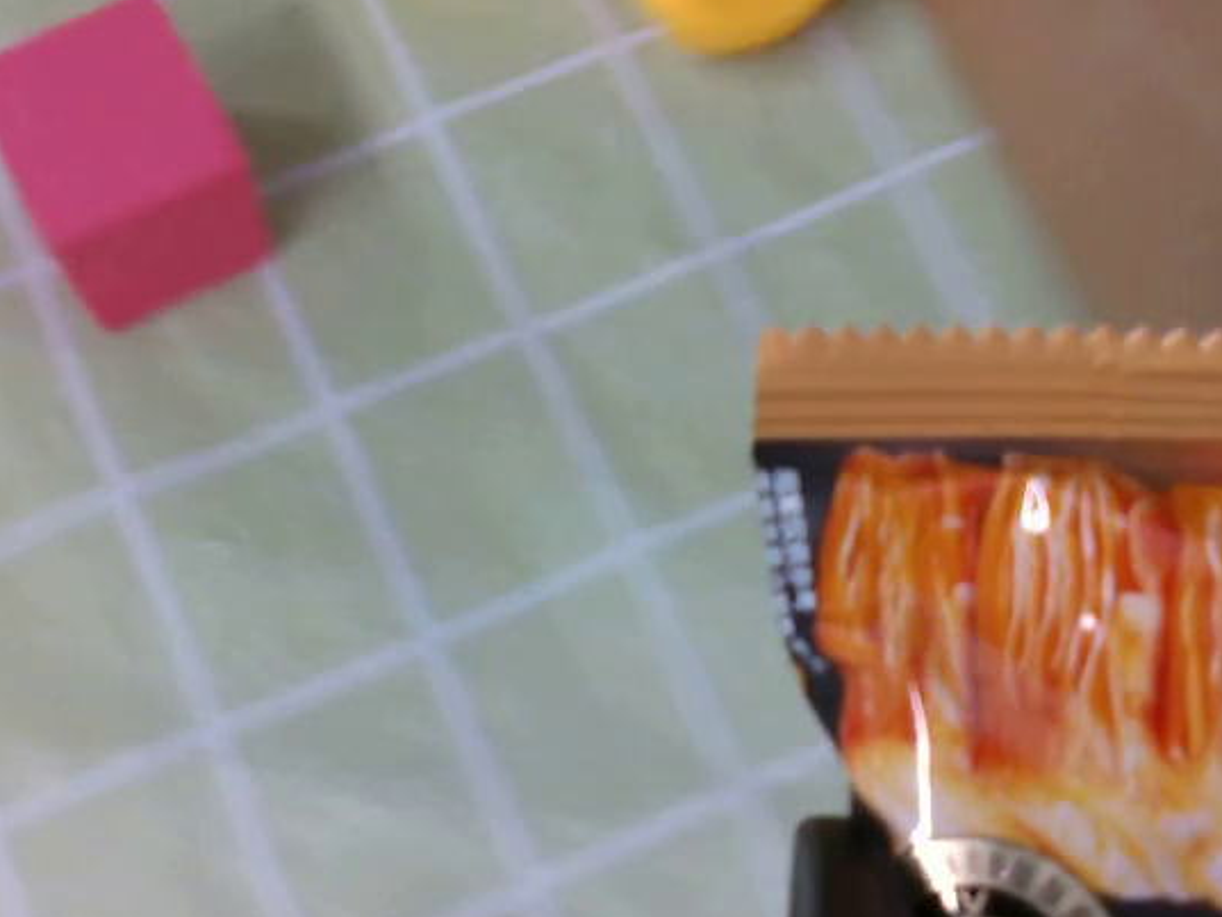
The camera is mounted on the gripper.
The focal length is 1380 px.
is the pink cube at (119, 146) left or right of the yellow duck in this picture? Left.
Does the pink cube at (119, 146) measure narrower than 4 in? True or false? True.
